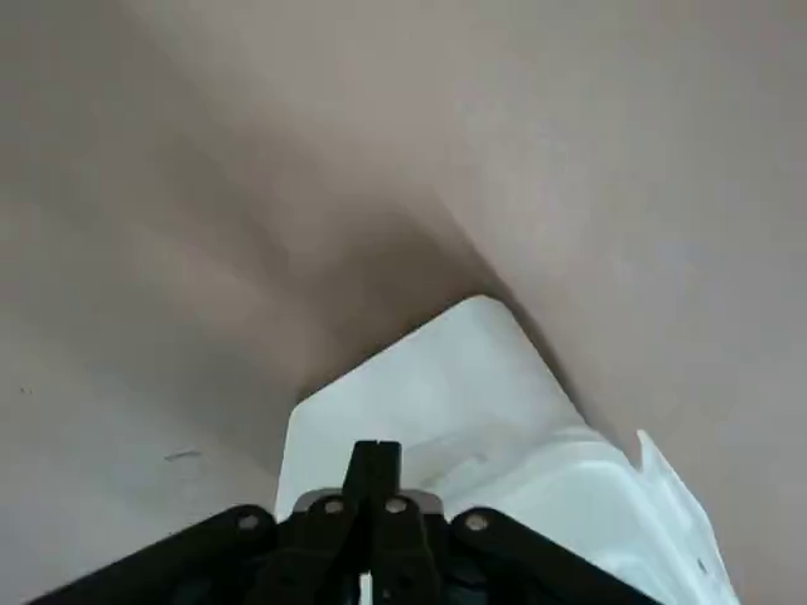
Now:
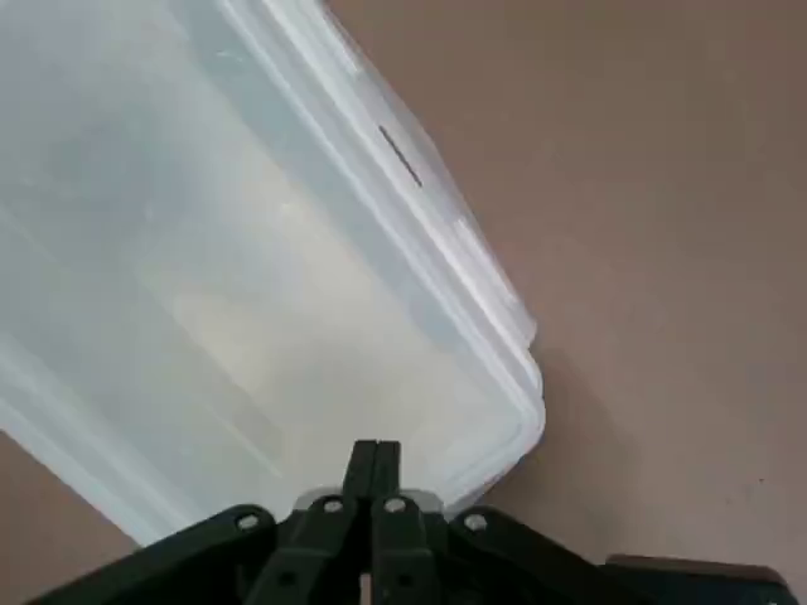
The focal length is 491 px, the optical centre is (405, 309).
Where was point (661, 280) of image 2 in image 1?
[784, 448]
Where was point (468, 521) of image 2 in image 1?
on the gripper
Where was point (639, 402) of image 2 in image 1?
[735, 519]
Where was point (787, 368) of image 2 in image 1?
out of view
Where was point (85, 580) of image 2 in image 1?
on the gripper
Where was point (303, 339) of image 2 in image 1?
hidden
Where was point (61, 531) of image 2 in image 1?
out of view
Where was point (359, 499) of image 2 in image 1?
on the gripper
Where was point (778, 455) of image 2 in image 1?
out of view
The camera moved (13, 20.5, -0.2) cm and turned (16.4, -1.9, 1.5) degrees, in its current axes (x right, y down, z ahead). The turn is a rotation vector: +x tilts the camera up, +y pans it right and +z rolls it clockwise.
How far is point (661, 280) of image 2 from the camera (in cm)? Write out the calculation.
Match in image 1: (784, 448)
Lens distortion: small
With the camera's turn undone = (784, 448) rotated by (-16.4, 1.9, -1.5) degrees = (871, 613)
Disparity in y = 613 - 280 = 333 px
Pixels from centre = 613 - 309 = 304 px
Depth = (focal length × move down - pixels from centre × move ahead) / disparity = (491 × 20.5 - 304 × (-0.2)) / 333 = (10065.5 - (-60.8)) / 333 = 10126.3 / 333 = 30.4 cm
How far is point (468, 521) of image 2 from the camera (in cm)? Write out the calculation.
Match in image 1: it moves with the camera, so can't triangulate
Depth by eye ≈ 10.3 cm
